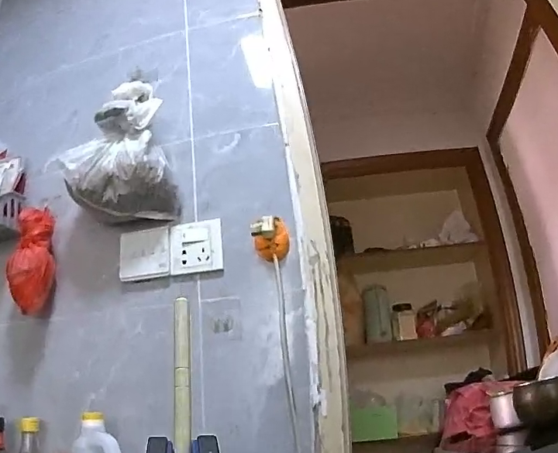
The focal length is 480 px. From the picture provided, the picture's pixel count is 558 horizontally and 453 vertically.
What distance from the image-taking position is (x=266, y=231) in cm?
71.3

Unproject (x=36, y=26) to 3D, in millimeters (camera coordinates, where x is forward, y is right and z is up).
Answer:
(1074, -597, 567)

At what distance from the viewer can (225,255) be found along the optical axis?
2.422 ft

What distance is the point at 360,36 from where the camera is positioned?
1786 mm

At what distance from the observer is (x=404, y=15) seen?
1685 millimetres

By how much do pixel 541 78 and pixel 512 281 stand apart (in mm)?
864

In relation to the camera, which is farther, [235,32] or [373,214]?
[373,214]

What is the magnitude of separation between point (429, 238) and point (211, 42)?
152.5 centimetres

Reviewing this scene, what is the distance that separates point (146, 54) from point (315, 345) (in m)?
0.685

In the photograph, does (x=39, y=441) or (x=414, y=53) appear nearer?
(x=39, y=441)

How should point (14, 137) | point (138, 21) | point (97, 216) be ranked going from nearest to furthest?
1. point (97, 216)
2. point (14, 137)
3. point (138, 21)

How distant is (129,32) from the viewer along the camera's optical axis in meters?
0.986

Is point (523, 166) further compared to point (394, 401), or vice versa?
point (394, 401)

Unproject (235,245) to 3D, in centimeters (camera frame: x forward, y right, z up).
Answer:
(74.4, -6.7, -3.0)

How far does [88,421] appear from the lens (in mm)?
591

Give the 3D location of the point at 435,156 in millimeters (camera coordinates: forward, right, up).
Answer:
(2160, 745, 352)

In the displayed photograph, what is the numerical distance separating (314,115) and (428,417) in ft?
4.701

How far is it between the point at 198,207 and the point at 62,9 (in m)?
0.758

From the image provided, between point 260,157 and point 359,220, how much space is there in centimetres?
149.5

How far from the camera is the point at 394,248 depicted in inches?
81.75

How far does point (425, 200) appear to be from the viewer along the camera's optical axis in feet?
7.329

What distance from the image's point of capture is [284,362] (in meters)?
0.665

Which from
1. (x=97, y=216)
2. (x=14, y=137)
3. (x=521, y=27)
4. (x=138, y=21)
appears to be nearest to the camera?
(x=97, y=216)
